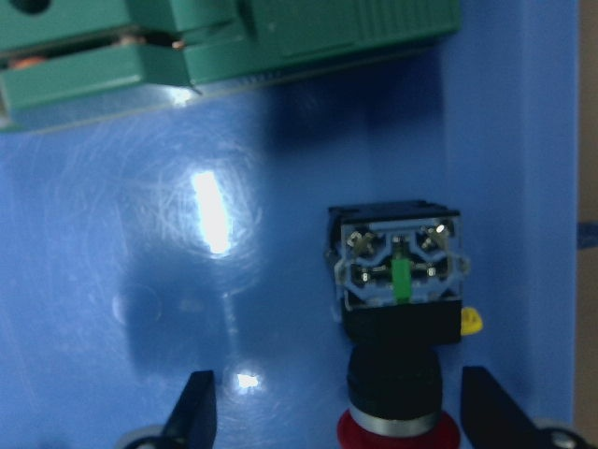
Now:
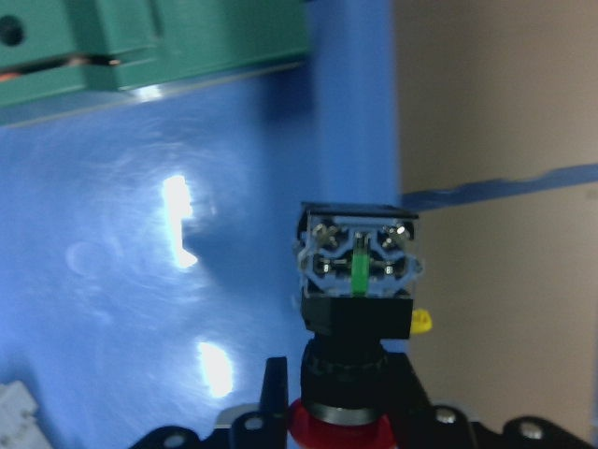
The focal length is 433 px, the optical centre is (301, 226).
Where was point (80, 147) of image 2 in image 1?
[129, 161]
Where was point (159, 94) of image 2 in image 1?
[237, 91]
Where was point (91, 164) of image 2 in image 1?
[142, 183]
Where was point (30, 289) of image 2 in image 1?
[63, 343]
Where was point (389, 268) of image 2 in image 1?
moved
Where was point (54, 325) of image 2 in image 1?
[92, 387]
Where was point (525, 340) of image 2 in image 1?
out of view
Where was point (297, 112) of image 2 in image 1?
[421, 114]
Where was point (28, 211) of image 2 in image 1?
[61, 245]
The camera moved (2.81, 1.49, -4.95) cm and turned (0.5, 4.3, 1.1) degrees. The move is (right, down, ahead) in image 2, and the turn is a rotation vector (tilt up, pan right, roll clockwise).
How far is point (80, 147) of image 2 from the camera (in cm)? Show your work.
In image 1: (129, 161)
Lens distortion: small
Corrected for the turn = (129, 161) rotated by (-0.5, -4.3, -1.1) degrees = (89, 166)
Disparity in y = 166 - 147 = 19 px
Pixels from centre = 166 - 226 = -60 px
Depth = (focal length * move down - pixels from centre * move ahead) / disparity = (433 * 1.49 - (-60) * (-4.95)) / 19 = (645.17 - 297) / 19 = 348.17 / 19 = 18.3 cm
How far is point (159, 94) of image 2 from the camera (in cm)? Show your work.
In image 1: (237, 91)
Lens distortion: small
Corrected for the turn = (237, 91) rotated by (-0.5, -4.3, -1.1) degrees = (201, 95)
Disparity in x = 201 - 159 = 42 px
Pixels from centre = 201 - 301 = -100 px
Depth = (focal length * move right - pixels from centre * move ahead) / disparity = (433 * 2.81 - (-100) * (-4.95)) / 42 = (1216.73 - 495) / 42 = 721.73 / 42 = 17.2 cm
